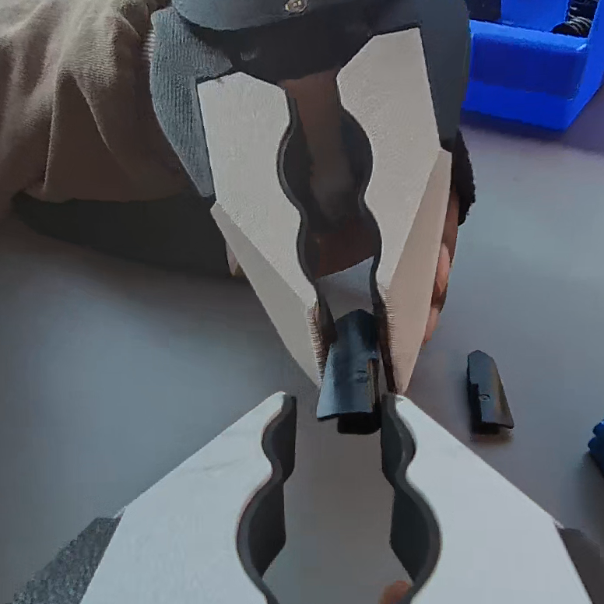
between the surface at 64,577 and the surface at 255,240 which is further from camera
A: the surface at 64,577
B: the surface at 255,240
B
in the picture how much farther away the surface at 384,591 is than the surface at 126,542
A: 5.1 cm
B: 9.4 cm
B
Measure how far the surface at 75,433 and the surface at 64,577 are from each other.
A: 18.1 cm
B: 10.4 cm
A
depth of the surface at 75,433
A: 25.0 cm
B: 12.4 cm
A
